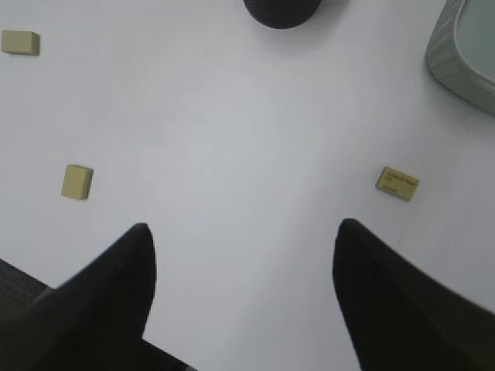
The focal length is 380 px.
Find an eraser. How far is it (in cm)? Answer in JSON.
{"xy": [397, 183], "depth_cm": 34.7}
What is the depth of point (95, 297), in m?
0.08
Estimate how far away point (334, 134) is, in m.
0.36
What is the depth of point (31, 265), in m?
0.40
